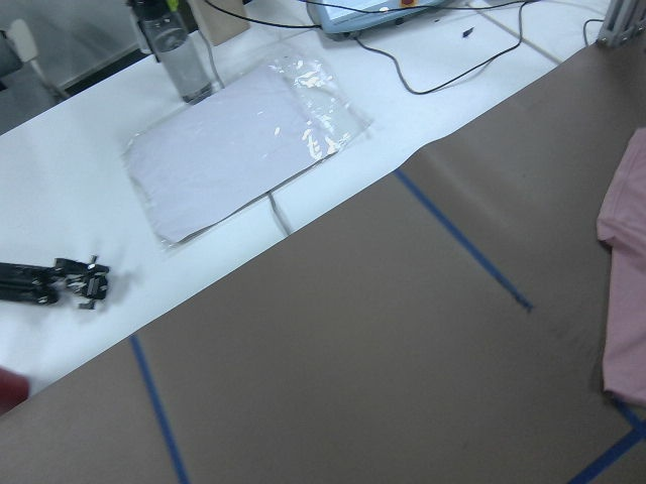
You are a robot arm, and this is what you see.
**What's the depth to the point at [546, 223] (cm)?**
56.8 centimetres

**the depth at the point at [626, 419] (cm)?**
44.8 centimetres

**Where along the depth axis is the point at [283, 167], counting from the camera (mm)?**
824 millimetres

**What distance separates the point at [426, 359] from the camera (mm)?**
512 millimetres

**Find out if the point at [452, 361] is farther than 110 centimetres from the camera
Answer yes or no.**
No

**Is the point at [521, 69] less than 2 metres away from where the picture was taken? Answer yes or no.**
Yes

